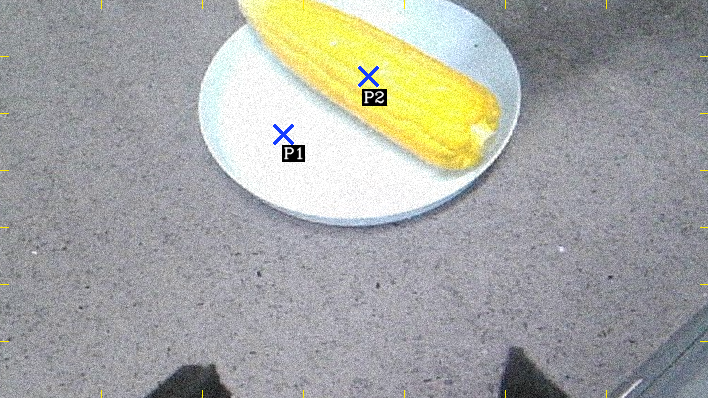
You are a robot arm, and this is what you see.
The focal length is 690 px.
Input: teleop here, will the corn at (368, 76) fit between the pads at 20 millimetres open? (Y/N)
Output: N.
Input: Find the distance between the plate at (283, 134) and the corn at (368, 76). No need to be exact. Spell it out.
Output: Sixty-six millimetres.
